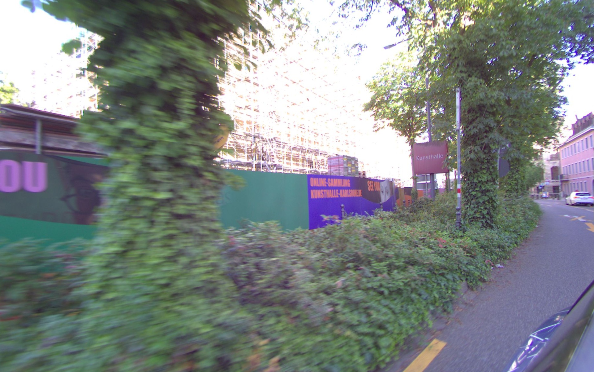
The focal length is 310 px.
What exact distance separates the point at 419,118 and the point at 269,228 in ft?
57.4

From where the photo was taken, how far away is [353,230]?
7402 mm

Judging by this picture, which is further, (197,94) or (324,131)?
(324,131)

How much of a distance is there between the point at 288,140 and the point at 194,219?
20.6 m

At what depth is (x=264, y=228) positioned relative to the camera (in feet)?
22.8

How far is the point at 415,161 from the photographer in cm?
1420

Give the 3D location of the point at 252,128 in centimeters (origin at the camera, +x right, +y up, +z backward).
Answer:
(-288, 371, -2194)

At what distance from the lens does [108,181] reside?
6.15 feet

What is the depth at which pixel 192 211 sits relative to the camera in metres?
5.53

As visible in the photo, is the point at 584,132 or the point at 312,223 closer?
the point at 312,223

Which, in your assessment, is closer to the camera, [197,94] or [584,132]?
[197,94]

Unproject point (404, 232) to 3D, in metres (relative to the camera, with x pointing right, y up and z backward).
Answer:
(2.61, -1.11, -7.18)

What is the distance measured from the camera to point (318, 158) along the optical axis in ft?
118

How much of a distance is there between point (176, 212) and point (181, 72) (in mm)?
3667

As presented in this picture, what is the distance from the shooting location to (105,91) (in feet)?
6.32

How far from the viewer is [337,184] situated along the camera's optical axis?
940 cm

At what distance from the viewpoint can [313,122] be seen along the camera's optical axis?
34404 millimetres

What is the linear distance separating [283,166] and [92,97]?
24363 mm

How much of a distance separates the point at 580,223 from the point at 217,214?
51.5 ft

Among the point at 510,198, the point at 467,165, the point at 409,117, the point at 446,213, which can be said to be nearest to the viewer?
the point at 467,165

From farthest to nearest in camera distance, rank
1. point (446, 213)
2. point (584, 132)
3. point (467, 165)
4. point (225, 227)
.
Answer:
point (584, 132) → point (446, 213) → point (467, 165) → point (225, 227)

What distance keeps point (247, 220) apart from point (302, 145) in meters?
22.4

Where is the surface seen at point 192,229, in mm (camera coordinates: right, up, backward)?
(-1798, -813, -5507)
